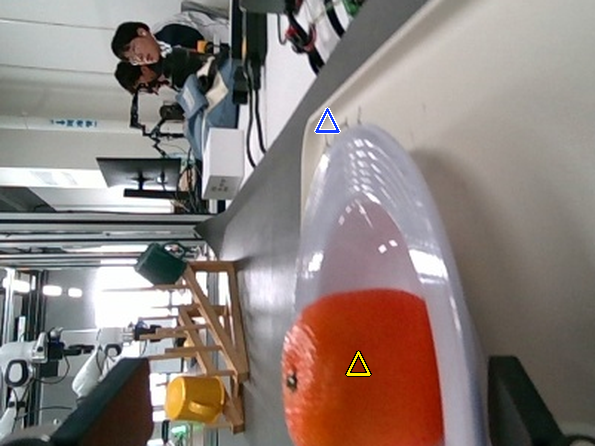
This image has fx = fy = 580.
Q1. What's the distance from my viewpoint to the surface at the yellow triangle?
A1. 20.4 centimeters

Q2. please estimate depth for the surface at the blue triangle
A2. 40.7 centimeters

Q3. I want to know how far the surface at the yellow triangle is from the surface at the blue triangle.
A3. 23.7 centimeters

